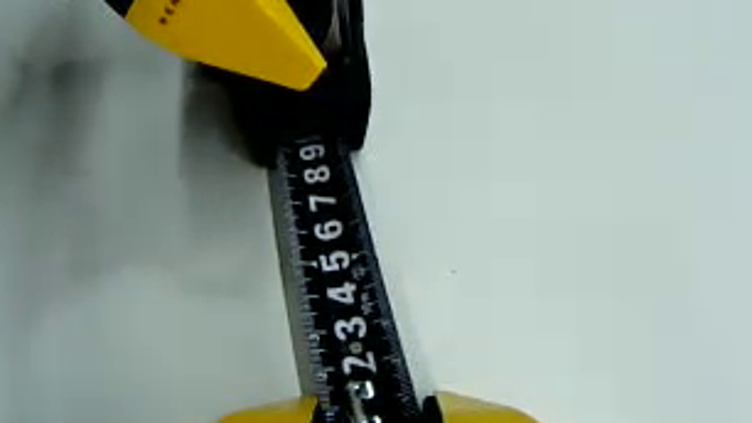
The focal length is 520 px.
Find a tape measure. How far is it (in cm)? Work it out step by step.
Pixel: (342, 318)
Endpoints: (290, 309), (383, 283)
Size in the image = √((383 − 290)² + (309 − 283)²) = 97 px
Real size ≈ 2.6 cm
Distance = focal length × real size / size in the image = 520 × 2.6 / 97 = 13.9 cm
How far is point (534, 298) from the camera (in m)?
0.14
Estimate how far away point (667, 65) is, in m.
0.20
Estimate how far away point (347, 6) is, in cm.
14.2
